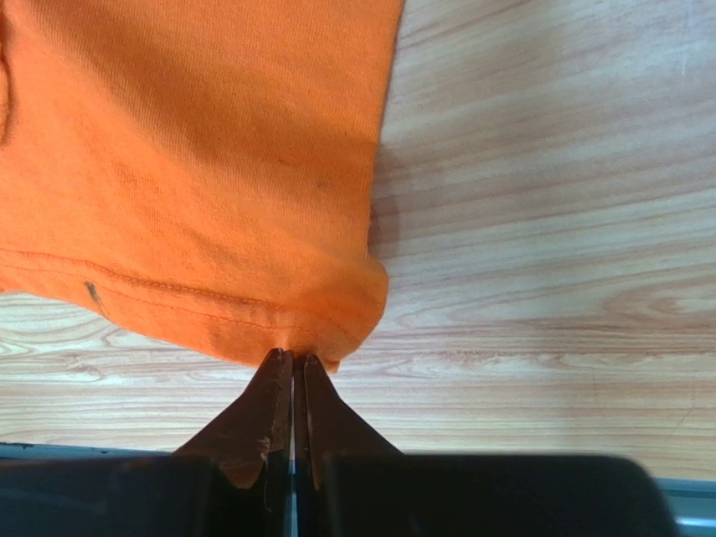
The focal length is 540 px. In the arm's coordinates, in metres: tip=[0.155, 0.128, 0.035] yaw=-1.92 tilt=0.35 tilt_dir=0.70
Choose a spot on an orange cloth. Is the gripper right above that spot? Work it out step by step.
Orange cloth: at (108, 152)
Spot straight below the gripper: (309, 329)
Error right in the image: about -0.061 m
Error up in the image: about 0.045 m
Image right, in the arm's axes = (cos(yaw), sin(yaw)) = (cos(-1.92), sin(-1.92)) = (-0.342, -0.940)
Image up, in the arm's axes = (-sin(yaw), cos(yaw)) = (0.940, -0.342)
Move = error right * image right + error up * image up = -0.061 * (-0.342, -0.940) + 0.045 * (0.940, -0.342) = (0.063, 0.042) m
Goal = tip + move = (0.155, 0.128) + (0.063, 0.042) = (0.218, 0.170) m
Distance to move = sqrt(0.063^2 + 0.042^2) = 0.076 m
Lined up (within 0.02 m)? 0.076 >= 0.02, so no
